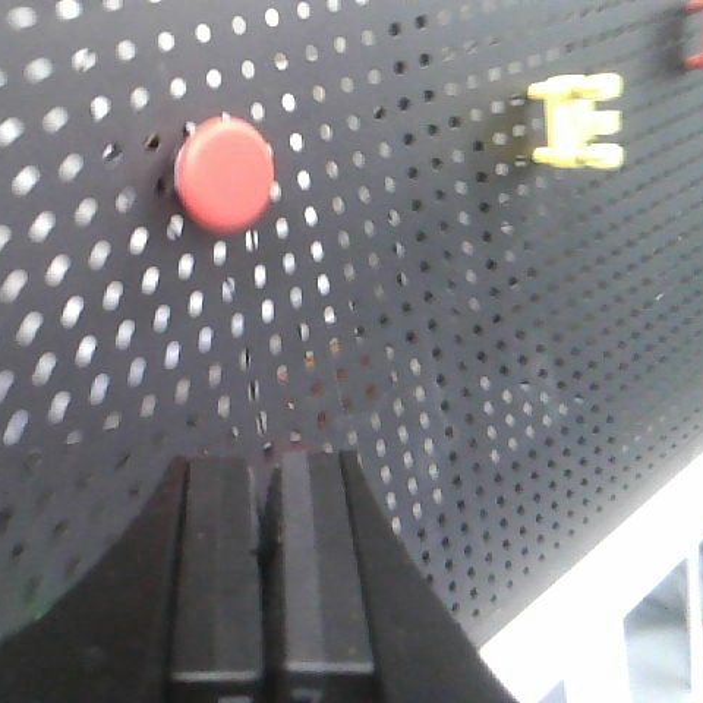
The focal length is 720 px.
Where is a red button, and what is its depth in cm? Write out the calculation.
Position in the image: (224, 172)
Edges: (188, 138), (263, 212)
Size in pixels = sqrt((263 - 188)**2 + (212 - 138)**2) = 105 px
True size ~ 3.8 cm
Depth = focal length * true size / size in pixels = 720 * 3.8 / 105 = 26.1 cm
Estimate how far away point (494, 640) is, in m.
0.450
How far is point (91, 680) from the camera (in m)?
0.062
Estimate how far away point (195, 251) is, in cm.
27.8
